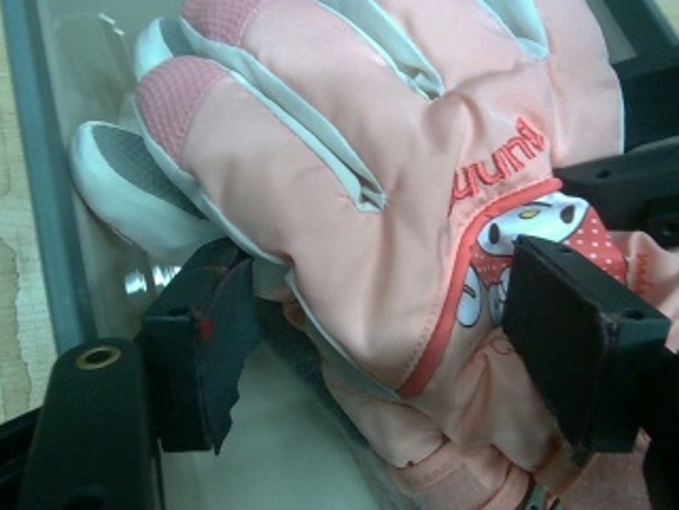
Estimate the camera's range to the pink ski glove seen at x=368, y=192. I need it in cm.
8.7 cm

Estimate the camera's range to the spot at x=168, y=213. I need it in cm.
9.3 cm

Estimate the camera's range to the spot at x=211, y=411. I need it in cm.
7.3 cm

Estimate the camera's range to the spot at x=673, y=83. I need it in cm.
11.6 cm

Estimate the camera's range to the spot at x=268, y=200. I need it in cm.
8.9 cm

Estimate the camera's range to the spot at x=408, y=149. I need it in cm.
8.6 cm

